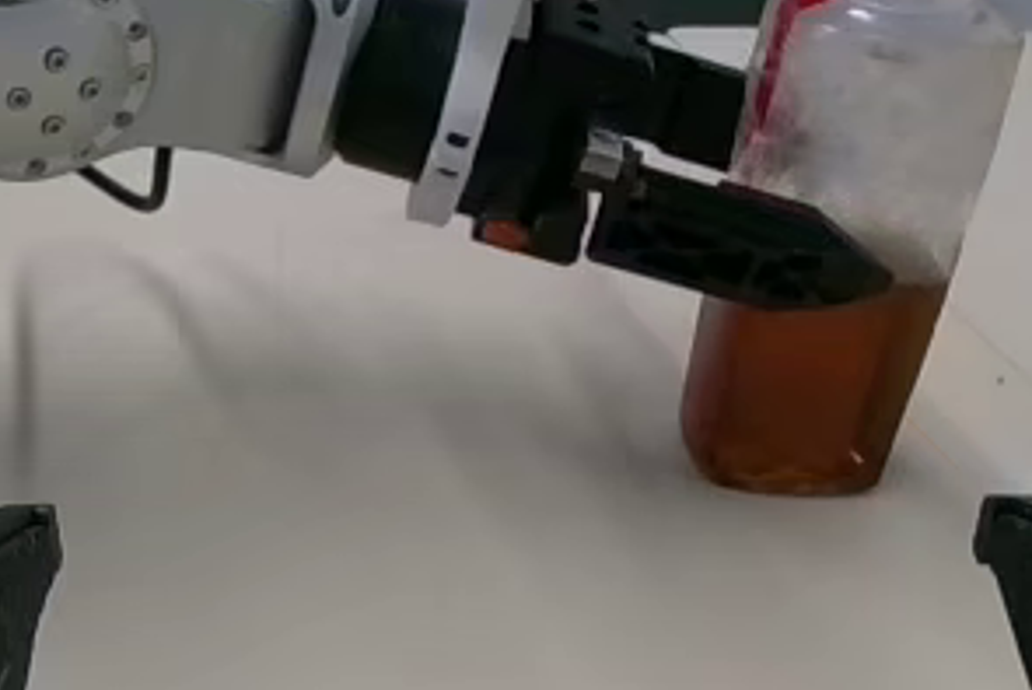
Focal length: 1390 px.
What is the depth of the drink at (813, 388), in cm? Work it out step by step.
Physical span ≈ 5.8 cm
Edges: (687, 388), (911, 388)
Span in pixels = 911 - 687 = 224 px
Depth = focal length * physical span / span in pixels = 1390 * 5.8 / 224 = 36.0 cm
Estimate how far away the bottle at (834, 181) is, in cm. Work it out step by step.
Physical span ≈ 5.8 cm
Edges: (735, 159), (970, 213)
Span in pixels = sqrt((970 - 735)^2 + (213 - 159)^2) = 241 px
Depth = focal length * physical span / span in pixels = 1390 * 5.8 / 241 = 33.5 cm
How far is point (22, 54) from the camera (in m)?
0.307
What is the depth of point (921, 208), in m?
0.331
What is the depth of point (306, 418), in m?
0.392
